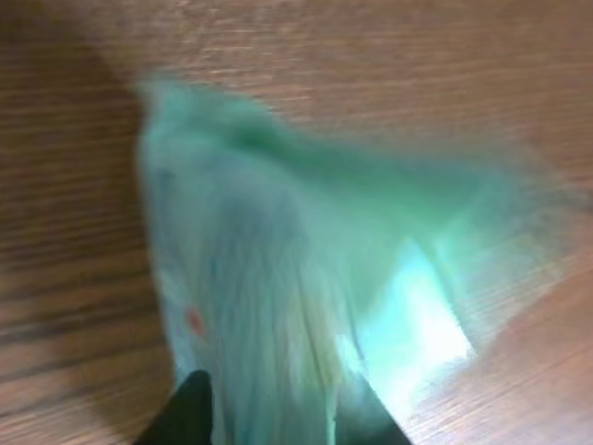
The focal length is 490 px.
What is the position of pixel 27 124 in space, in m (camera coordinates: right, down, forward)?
(-0.061, -0.022, 0.108)

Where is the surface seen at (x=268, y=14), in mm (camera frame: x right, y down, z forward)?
(-8, -57, 134)

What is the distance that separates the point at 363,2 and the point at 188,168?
7.5 cm

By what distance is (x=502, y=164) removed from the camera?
7.81 inches

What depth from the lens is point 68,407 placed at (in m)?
0.12

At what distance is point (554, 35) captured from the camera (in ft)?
0.66

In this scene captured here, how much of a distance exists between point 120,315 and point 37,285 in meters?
0.02

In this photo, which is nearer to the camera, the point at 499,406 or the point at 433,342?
the point at 433,342

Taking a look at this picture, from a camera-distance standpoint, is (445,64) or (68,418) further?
(445,64)

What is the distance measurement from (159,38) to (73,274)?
0.06 m

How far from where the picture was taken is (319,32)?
0.14 meters

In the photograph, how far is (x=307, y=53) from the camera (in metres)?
0.14

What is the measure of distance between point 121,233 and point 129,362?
0.04 metres

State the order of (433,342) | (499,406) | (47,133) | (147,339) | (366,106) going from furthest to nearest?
(499,406) → (433,342) → (366,106) → (147,339) → (47,133)

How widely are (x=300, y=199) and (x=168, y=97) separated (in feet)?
0.16

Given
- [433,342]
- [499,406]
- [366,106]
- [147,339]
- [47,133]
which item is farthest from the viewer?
[499,406]

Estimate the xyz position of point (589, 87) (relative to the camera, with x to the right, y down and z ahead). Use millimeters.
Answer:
(127, -59, 219)

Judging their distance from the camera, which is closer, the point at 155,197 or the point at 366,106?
the point at 155,197

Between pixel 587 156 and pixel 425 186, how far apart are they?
100 mm

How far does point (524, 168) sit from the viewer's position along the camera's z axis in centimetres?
20.6

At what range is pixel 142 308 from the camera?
131 mm

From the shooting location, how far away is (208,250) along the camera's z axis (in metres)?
0.14

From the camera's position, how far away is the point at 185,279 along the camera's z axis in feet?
0.44
